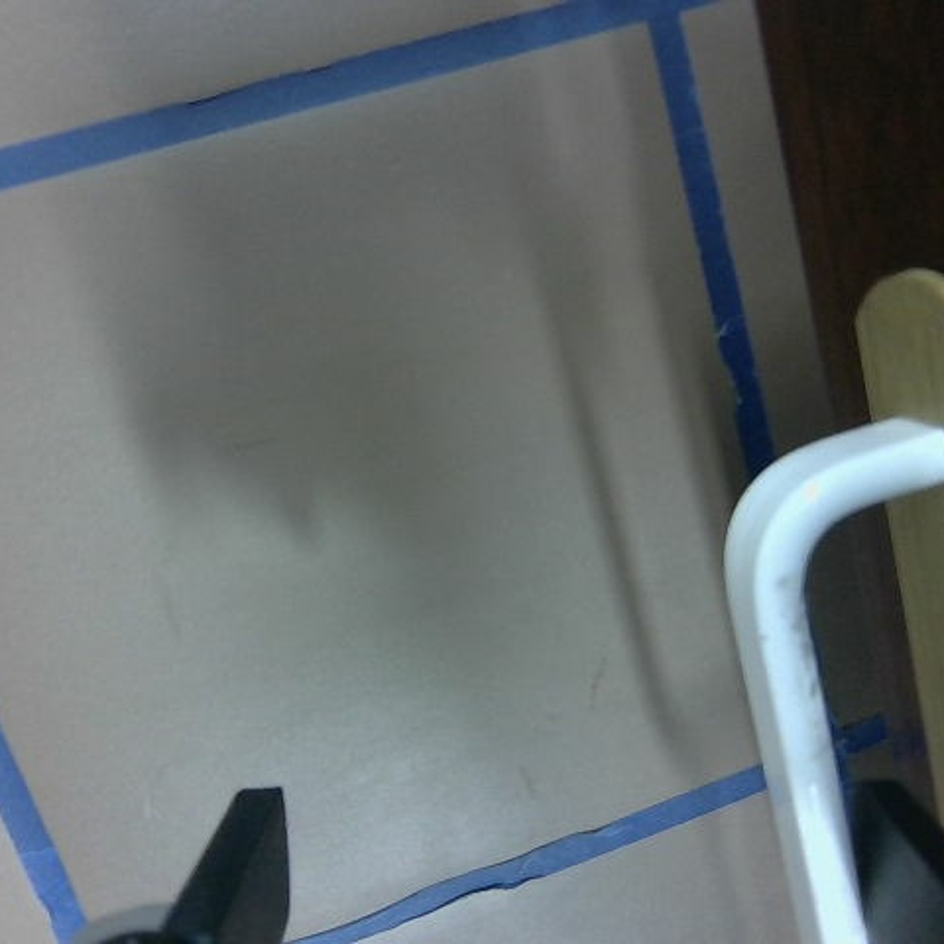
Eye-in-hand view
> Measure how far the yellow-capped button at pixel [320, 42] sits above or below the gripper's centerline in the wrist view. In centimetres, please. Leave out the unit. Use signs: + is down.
Not visible.
> To point the jaws dead-on at the white bent handle at pixel [799, 649], how much should they move horizontally and vertically in the tool frame, in centimetres? Leave out the unit. Use signs: + is right and down.
(4.4, -2.4)
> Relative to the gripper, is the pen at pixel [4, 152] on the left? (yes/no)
Not in frame.
